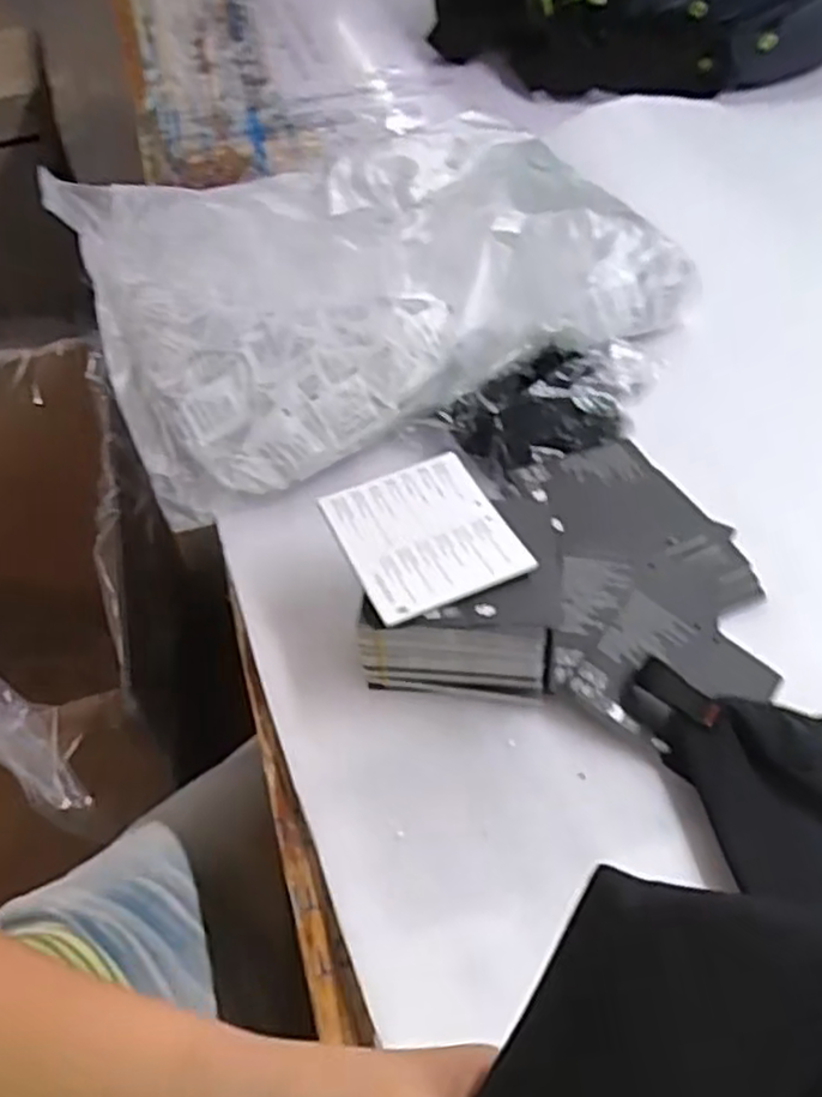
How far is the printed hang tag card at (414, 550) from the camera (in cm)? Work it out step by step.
Opposite edges: (352, 569), (497, 510)
Physical span ≈ 9.0 cm
Apparent span = √((497 − 352)² + (569 − 510)²) = 157 px
Focal length ≈ 830 px
Distance from the camera = focal length × physical span / apparent span = 830 × 9.0 / 157 = 47.6 cm
